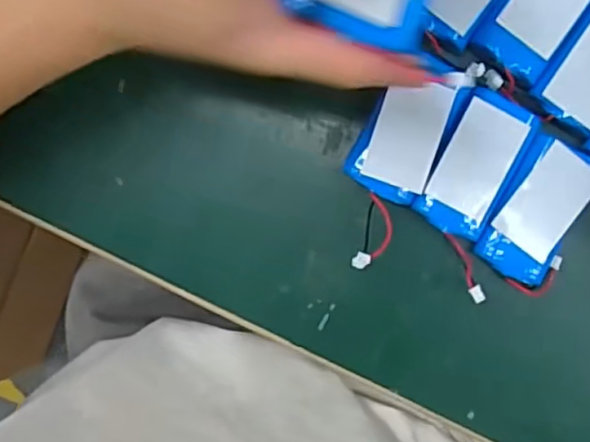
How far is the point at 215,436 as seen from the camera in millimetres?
333

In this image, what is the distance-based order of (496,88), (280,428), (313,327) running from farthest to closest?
(280,428), (313,327), (496,88)

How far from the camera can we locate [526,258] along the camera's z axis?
27.7cm

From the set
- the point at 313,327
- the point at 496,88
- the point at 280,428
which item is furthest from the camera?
the point at 280,428

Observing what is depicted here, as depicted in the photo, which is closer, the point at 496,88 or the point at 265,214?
the point at 496,88

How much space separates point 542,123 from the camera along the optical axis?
280mm

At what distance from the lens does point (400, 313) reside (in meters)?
0.304

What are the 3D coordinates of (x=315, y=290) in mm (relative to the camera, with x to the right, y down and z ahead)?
(11, 34, 312)

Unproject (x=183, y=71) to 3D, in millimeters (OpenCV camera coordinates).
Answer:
(-51, -71, 317)

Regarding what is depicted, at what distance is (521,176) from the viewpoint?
28.2 cm

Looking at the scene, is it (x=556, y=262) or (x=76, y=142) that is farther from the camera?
(x=76, y=142)

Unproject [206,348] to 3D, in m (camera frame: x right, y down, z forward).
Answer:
(-0.048, 0.073, 0.376)

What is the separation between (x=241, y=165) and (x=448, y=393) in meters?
0.154

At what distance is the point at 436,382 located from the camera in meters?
0.306

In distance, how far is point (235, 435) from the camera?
34.0cm

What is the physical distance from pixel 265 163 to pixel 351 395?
0.562ft

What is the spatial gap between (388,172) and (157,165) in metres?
0.113

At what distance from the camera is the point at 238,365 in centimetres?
37.8

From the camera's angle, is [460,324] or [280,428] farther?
[280,428]

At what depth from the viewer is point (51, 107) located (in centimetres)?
31.8

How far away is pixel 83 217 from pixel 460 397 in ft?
0.664

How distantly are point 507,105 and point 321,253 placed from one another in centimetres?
11.5

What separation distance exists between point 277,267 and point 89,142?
10.4 cm
